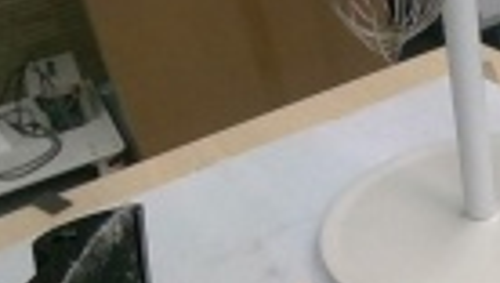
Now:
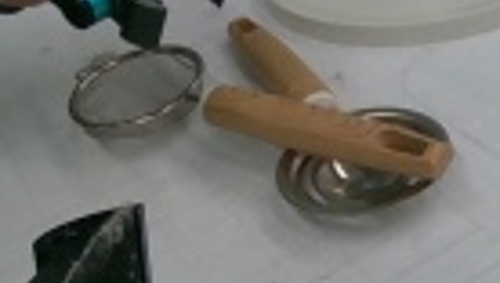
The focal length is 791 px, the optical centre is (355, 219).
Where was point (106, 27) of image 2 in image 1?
[171, 276]
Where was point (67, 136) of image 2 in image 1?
out of view
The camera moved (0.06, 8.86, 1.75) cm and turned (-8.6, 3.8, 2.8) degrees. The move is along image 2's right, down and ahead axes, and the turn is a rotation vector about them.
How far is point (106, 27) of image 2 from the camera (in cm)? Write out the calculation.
Same point in image 1: (171, 276)
Lens distortion: small
Corrected for the turn = (171, 276) rotated by (8.6, -3.8, -2.8) degrees = (115, 167)
Shift in y = 167 - 27 = 140 px
Pixels from centre = 167 - 219 = -52 px
Depth = (focal length * move down - pixels from centre * move ahead) / shift = (791 * 8.86 - (-52) * 1.75) / 140 = (7008.26 - (-91)) / 140 = 7099.26 / 140 = 50.7 cm
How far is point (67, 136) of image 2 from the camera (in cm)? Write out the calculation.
Same point in image 1: out of view, so can't triangulate
Depth by eye ≈ 41.1 cm
